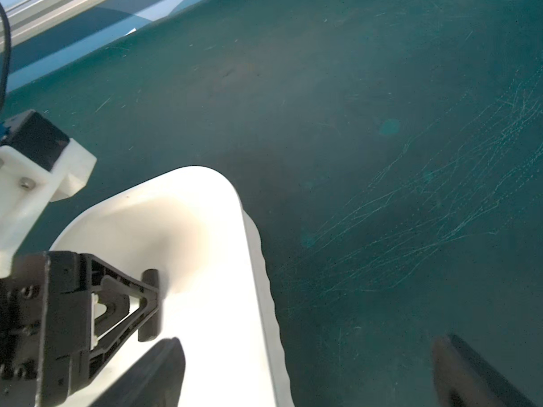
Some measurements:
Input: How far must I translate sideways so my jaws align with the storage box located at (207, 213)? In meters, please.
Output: left by 0.082 meters
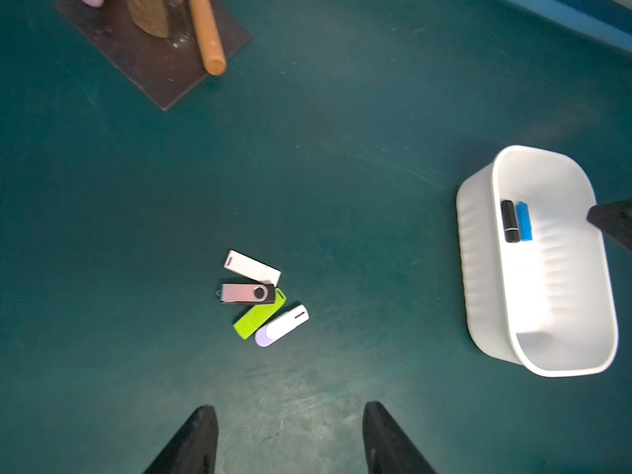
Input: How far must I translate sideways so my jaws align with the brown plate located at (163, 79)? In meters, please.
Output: left by 0.135 meters
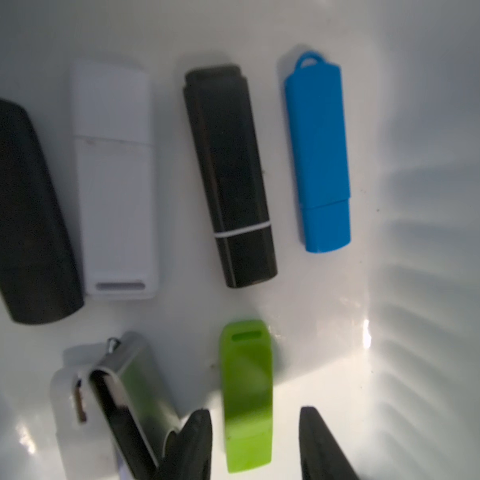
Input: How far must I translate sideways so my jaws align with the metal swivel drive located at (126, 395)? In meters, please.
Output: left by 0.039 meters
